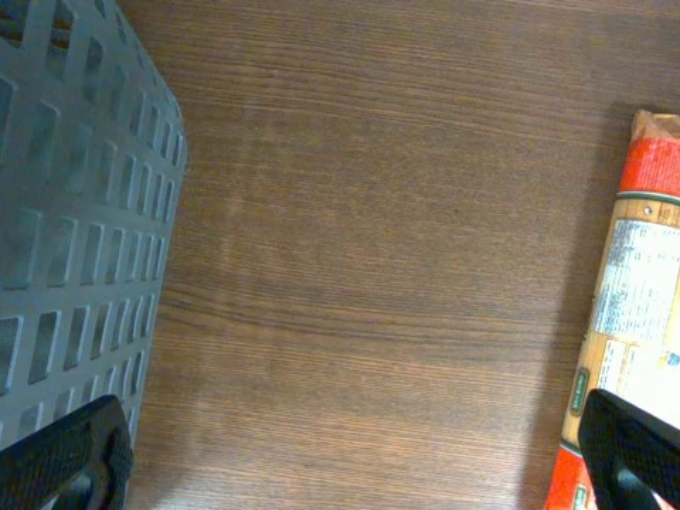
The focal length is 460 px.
Give me the range from the camera to the surface at [359, 135].
[A] 0.220 metres [B] 0.879 metres [C] 0.349 metres [D] 0.554 metres
C
what depth is the surface at [489, 216] at
[A] 0.342 metres [B] 1.231 metres [C] 0.803 metres [D] 0.524 metres
A
What is the distance between the camera and the surface at [288, 373]?
[A] 0.539 metres [B] 0.341 metres
B
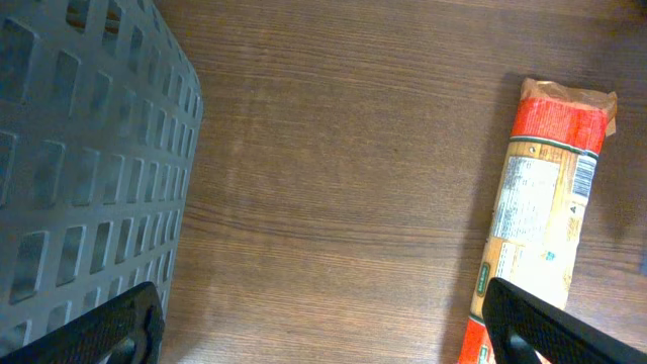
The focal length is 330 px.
Give me the range from the camera to the surface at [219, 252].
[A] 0.201 metres [B] 0.340 metres
B
what depth is the surface at [548, 335] at
[A] 0.038 metres [B] 0.021 metres [C] 0.069 metres
C
What is the distance between the camera and the surface at [167, 65]?
[A] 0.384 metres [B] 0.165 metres [C] 0.585 metres [D] 0.252 metres
D
